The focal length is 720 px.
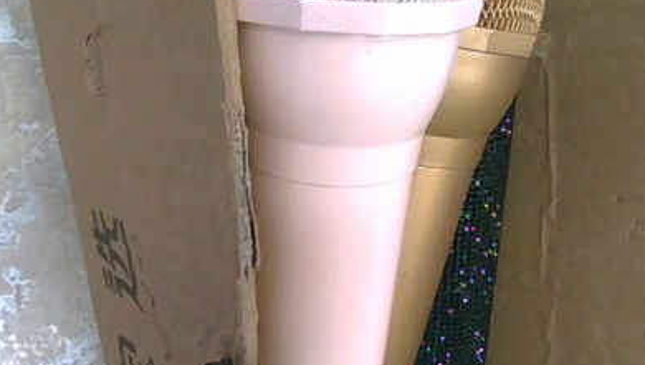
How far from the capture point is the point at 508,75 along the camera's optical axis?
177mm

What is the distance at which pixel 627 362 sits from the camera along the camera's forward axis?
236 mm

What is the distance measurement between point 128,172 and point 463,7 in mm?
82

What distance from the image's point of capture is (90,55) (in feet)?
0.560

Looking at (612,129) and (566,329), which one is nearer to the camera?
(612,129)

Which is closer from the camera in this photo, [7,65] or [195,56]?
[195,56]

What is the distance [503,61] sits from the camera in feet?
0.570

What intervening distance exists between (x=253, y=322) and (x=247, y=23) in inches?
2.11

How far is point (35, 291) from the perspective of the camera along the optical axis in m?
0.271

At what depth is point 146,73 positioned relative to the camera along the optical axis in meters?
0.145

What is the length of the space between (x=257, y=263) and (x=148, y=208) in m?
0.036

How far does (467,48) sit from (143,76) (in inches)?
2.83

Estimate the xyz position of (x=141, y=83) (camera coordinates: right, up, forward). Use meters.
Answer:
(-0.038, 0.020, 0.148)

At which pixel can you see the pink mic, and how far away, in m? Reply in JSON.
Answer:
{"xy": [349, 109], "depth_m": 0.129}

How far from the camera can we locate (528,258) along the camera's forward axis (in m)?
0.256

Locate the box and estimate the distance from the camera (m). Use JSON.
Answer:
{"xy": [143, 192], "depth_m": 0.158}

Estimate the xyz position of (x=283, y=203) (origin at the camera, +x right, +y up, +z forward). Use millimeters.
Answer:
(-8, -4, 138)

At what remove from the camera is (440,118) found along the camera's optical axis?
17.1 cm

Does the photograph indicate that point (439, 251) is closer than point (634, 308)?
Yes
